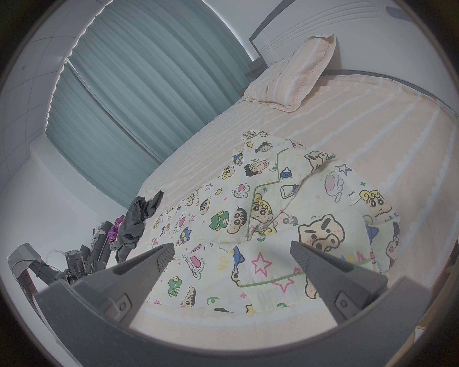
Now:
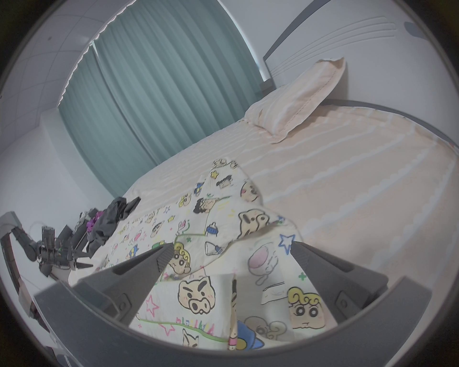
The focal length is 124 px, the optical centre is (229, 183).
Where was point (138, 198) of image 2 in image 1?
[161, 192]
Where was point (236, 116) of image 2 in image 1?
[230, 99]
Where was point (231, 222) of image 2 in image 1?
[301, 163]
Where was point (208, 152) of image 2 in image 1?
[221, 133]
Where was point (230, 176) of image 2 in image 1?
[266, 142]
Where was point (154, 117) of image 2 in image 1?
[148, 115]
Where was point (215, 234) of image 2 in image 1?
[289, 176]
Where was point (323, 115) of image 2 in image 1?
[324, 84]
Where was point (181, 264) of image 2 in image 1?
[262, 213]
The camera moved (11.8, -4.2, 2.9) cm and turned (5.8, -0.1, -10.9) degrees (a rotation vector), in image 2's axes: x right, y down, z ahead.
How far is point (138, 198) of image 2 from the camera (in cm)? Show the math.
In image 1: (161, 192)
Lens distortion: too large to triangulate
Estimated depth ≈ 57.7 cm
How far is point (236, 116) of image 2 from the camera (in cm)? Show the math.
In image 1: (230, 99)
Lens distortion: too large to triangulate
Estimated depth ≈ 140.7 cm
